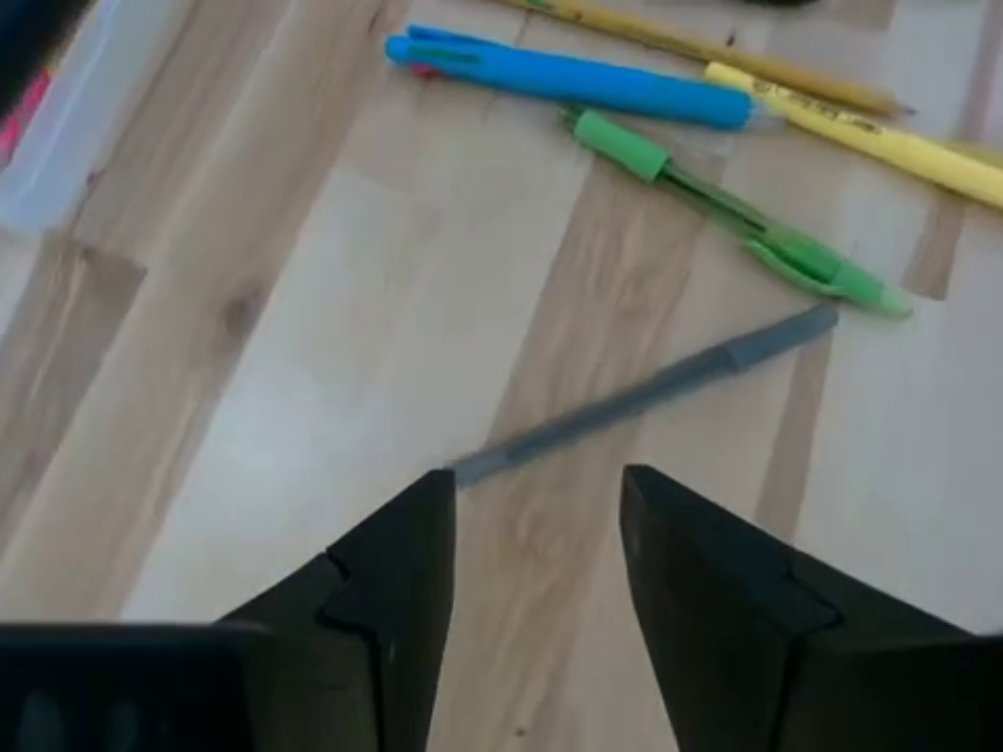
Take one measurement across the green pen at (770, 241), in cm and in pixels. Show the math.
Physical span ≈ 13.8 cm
Endpoints: (565, 118), (901, 319)
Apparent span = sqrt((901 - 565)^2 + (319 - 118)^2) = 392 px
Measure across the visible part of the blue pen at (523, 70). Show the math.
Physical span ≈ 14.2 cm
Endpoints: (387, 43), (766, 118)
Apparent span = sqrt((766 - 387)^2 + (118 - 43)^2) = 386 px
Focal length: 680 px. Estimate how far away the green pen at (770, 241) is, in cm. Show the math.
Depth = focal length * physical span / apparent span = 680 * 13.8 / 392 = 23.9 cm
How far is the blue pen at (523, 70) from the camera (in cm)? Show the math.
Depth = focal length * physical span / apparent span = 680 * 14.2 / 386 = 25.0 cm
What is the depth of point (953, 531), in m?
0.221
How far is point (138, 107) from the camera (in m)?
0.249
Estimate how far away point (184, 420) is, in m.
0.225
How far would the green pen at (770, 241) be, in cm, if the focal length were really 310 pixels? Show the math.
Depth = focal length * physical span / apparent span = 310 * 13.8 / 392 = 10.9 cm
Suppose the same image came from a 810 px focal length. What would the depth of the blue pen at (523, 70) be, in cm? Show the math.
Depth = focal length * physical span / apparent span = 810 * 14.2 / 386 = 29.8 cm
